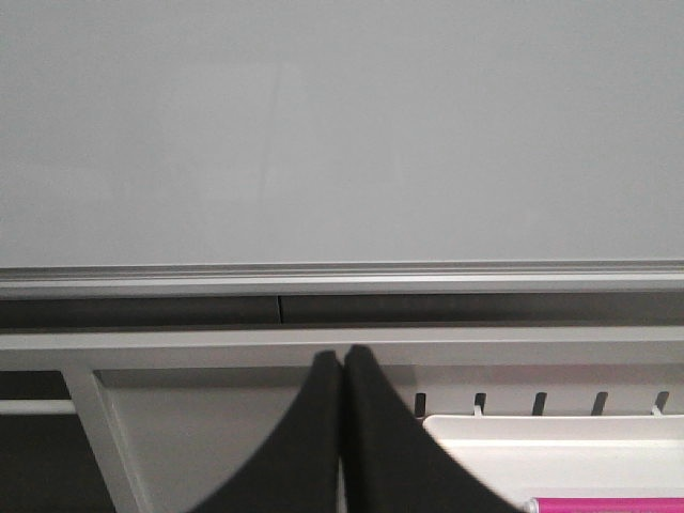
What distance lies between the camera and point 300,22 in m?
0.24

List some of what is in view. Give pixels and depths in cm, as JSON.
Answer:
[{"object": "whiteboard", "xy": [342, 128], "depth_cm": 26.1}, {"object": "white tray", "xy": [556, 454], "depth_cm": 35.8}]

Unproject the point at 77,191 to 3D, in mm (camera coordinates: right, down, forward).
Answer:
(-141, -28, 276)

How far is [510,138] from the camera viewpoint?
26.3 cm

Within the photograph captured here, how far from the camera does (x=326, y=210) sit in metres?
0.28

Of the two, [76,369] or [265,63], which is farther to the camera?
[76,369]

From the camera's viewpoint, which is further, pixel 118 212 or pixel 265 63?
pixel 118 212

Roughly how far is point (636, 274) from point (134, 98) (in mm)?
286

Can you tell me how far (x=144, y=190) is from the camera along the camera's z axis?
276 mm

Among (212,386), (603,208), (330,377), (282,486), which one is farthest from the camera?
(212,386)

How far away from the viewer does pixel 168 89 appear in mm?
251

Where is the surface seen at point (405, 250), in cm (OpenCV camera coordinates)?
(3.3, 0.3, 29.4)

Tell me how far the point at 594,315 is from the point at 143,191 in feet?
0.91

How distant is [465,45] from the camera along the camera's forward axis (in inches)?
9.52

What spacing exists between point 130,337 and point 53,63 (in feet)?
0.54

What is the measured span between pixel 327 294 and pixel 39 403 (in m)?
0.22

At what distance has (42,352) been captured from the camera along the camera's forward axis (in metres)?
0.33

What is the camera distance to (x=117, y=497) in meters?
0.40
